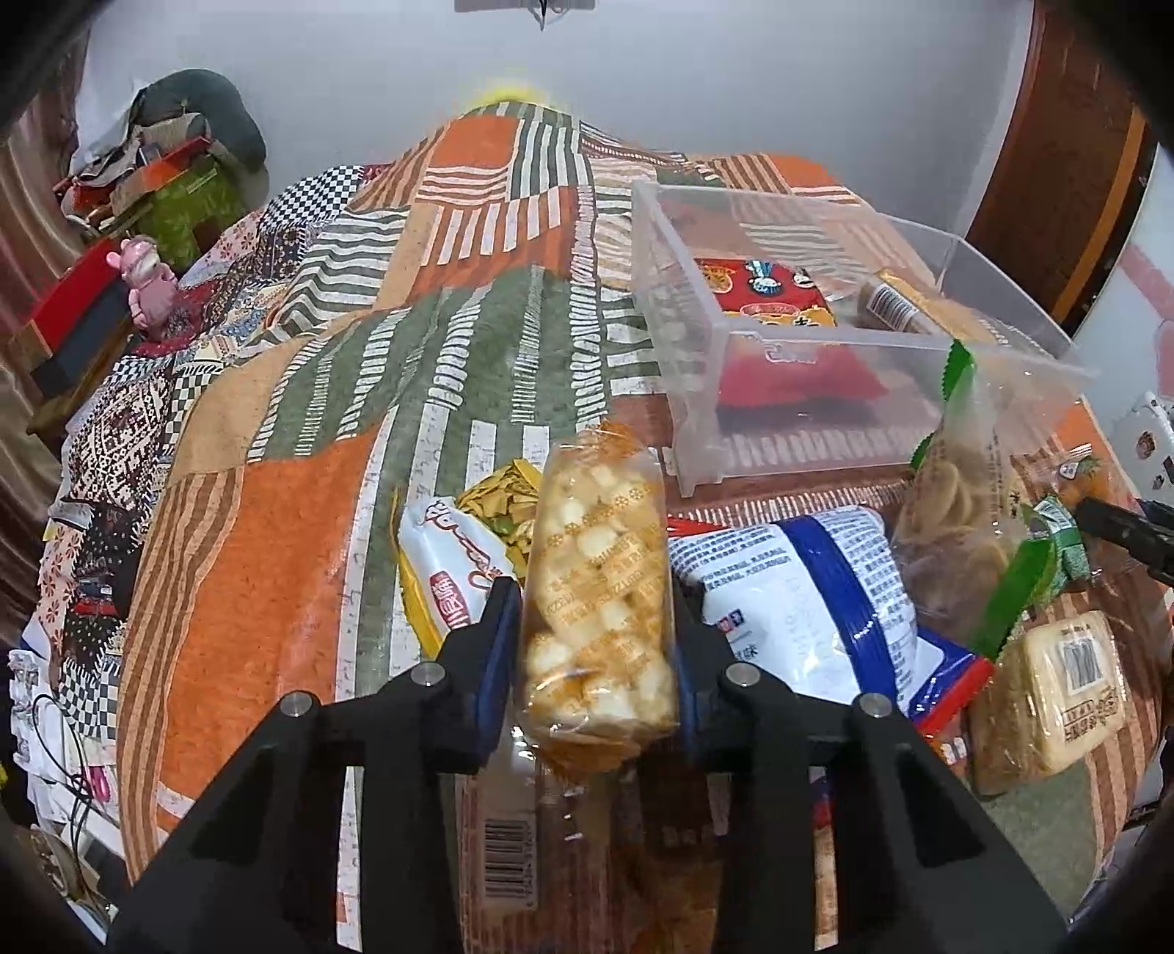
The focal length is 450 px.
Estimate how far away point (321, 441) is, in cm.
20.8
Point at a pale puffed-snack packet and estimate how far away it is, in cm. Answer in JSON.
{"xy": [596, 693], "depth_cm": 8.2}
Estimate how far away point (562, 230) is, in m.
0.34
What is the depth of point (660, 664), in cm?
8.5
